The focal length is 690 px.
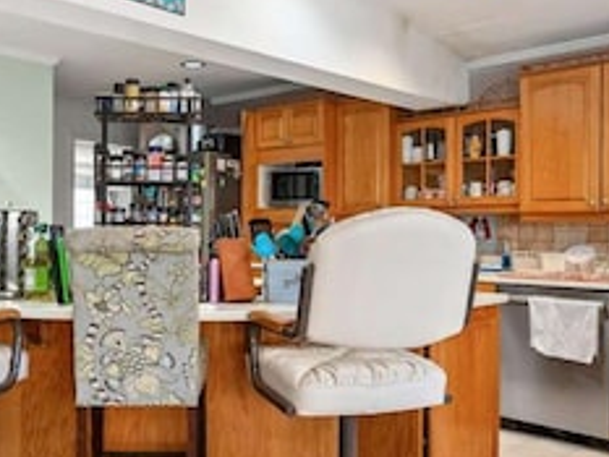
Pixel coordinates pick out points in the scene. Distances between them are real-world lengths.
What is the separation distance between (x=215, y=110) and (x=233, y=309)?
449 centimetres

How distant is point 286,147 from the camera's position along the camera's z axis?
545cm

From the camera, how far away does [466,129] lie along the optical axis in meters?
4.81

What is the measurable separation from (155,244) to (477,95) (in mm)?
3626

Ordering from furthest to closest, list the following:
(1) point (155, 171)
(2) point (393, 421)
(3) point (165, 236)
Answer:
(1) point (155, 171) > (2) point (393, 421) > (3) point (165, 236)

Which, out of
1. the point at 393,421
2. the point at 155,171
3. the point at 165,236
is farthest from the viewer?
the point at 155,171

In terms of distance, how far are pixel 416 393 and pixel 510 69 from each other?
133 inches

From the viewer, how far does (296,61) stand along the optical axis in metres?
3.39

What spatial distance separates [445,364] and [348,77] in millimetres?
1788

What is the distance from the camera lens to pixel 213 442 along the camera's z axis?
8.27ft

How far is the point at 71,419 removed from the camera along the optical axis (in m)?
2.47

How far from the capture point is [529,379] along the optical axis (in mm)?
4071

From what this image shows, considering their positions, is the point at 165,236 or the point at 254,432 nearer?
the point at 165,236

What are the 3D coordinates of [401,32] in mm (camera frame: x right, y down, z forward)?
(534, -1157, 4248)

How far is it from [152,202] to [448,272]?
3.33 metres

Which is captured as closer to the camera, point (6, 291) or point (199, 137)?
point (6, 291)

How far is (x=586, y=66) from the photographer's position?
4.25m

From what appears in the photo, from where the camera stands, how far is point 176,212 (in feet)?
15.9

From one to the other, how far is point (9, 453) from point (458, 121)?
138 inches

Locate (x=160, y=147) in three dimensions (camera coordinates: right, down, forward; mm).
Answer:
(-1069, -584, 4932)

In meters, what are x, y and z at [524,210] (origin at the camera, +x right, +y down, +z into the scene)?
(1.29, -0.11, 4.48)

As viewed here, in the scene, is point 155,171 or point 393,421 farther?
point 155,171

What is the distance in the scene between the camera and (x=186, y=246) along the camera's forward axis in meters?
1.93
